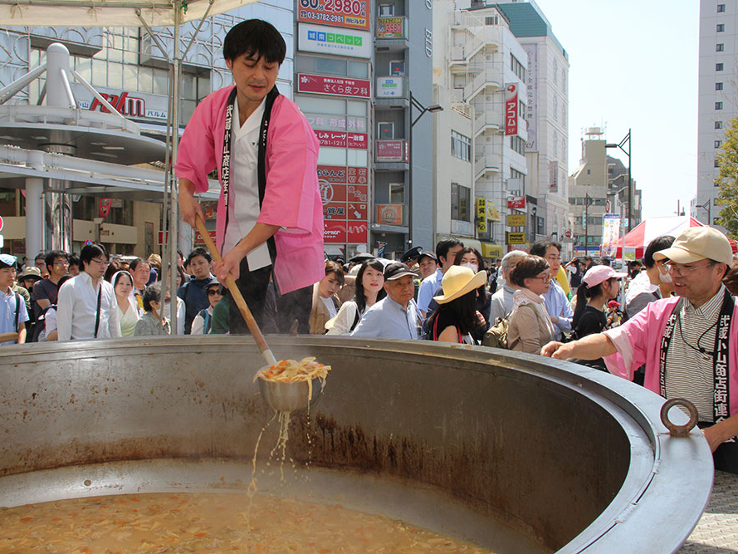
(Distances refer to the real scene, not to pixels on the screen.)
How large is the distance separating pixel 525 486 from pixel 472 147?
157 ft

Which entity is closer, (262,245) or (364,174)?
(262,245)

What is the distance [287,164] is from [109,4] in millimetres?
2191

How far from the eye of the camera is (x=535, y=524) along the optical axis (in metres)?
2.56

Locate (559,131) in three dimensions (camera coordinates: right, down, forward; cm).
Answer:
(2150, -1646, 7419)

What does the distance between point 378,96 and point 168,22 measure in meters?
36.3

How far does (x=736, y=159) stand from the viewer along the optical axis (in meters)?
15.2

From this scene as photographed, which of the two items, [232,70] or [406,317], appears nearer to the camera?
[232,70]

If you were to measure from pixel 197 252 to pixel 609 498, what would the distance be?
5.84 meters

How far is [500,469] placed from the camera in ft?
9.00

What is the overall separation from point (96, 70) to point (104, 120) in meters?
8.49

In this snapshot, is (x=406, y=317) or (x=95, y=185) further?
(x=95, y=185)

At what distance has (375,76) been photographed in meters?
40.6

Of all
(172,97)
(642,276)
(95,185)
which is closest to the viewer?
(172,97)

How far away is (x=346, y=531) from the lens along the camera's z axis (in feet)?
10.1

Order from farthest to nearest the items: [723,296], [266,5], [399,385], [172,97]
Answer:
[266,5] > [172,97] > [399,385] > [723,296]

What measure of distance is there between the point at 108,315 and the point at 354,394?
137 inches

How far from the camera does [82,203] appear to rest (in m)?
30.6

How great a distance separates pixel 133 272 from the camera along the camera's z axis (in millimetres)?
7269

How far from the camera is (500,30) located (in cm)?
5058

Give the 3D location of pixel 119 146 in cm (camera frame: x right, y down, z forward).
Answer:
(-855, -447, 2207)

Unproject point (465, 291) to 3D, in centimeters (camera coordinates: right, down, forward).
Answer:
(67, 10, 452)

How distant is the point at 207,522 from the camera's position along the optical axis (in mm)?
3130
